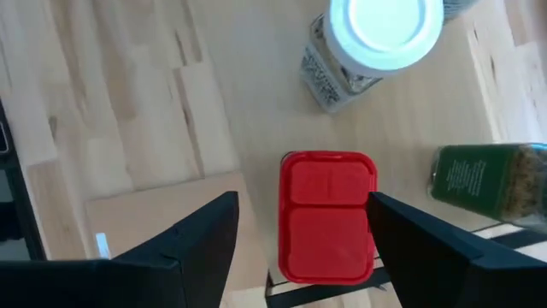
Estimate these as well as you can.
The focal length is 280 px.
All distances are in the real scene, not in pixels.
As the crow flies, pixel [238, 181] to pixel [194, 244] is 29.9 cm.
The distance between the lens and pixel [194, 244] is 6.5 cm.
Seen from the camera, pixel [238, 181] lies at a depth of 36.2 cm.
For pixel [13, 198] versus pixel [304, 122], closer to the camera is pixel [304, 122].
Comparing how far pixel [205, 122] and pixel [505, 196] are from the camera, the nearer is pixel [505, 196].
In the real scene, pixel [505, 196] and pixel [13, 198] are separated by 52.1 cm, point to point.
